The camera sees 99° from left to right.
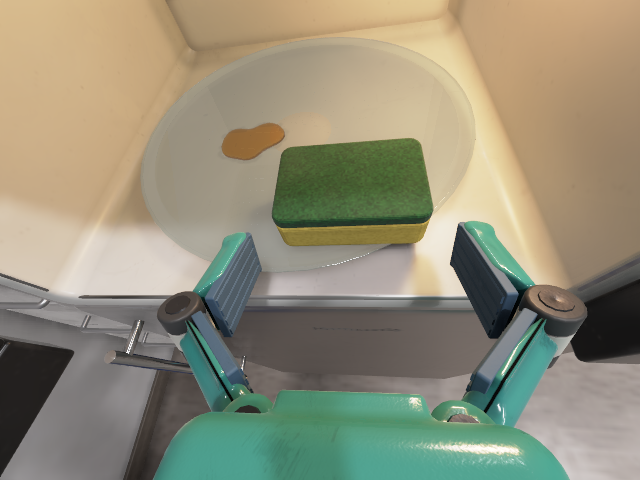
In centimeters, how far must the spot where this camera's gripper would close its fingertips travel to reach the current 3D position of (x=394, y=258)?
6.2

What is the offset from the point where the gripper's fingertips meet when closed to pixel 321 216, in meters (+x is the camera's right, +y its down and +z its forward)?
(-0.014, -0.017, 0.023)

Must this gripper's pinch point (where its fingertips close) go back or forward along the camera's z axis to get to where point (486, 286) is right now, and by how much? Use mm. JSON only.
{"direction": "back", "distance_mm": 36}

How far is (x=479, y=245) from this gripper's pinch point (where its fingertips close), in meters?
0.055

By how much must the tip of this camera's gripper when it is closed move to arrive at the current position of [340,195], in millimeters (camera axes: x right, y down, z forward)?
(-3, -30, 29)

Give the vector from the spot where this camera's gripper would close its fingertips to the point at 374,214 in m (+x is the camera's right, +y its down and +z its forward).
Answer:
(0.016, -0.018, 0.019)

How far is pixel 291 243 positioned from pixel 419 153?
101 millimetres

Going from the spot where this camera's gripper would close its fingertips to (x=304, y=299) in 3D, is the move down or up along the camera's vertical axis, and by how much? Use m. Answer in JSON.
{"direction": "down", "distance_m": 0.037}

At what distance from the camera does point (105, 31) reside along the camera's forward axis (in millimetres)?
245

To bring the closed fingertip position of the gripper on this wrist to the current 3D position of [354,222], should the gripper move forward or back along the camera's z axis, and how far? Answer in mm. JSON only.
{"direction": "forward", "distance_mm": 22}

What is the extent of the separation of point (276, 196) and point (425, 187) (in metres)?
0.090

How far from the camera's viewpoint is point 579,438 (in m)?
0.789

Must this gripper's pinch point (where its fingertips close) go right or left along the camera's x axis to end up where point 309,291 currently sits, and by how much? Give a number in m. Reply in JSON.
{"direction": "left", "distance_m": 0.022}

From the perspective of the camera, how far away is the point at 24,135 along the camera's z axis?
183 mm

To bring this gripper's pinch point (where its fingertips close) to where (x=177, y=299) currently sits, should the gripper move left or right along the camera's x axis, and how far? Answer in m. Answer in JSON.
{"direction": "left", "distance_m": 0.067}

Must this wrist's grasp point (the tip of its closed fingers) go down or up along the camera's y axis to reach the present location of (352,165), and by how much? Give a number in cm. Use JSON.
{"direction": "up", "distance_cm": 5.1}

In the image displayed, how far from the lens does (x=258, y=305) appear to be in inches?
7.78

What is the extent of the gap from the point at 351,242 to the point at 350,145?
0.217 ft

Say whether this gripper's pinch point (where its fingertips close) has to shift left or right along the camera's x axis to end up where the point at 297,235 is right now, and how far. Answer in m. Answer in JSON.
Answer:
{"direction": "left", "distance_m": 0.030}

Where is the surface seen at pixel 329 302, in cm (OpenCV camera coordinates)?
(0.6, 4.2, 18.3)
